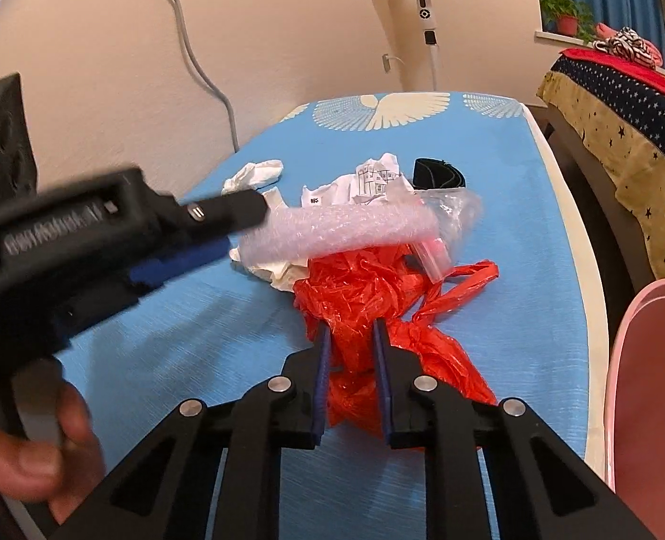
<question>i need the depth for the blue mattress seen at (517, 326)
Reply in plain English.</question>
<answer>The camera sees the blue mattress seen at (517, 326) at a depth of 13.5 centimeters.</answer>
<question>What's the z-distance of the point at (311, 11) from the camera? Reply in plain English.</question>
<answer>The z-distance from the camera to the point at (311, 11) is 53.8 centimeters.</answer>
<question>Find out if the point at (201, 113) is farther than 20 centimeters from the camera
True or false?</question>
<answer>True</answer>
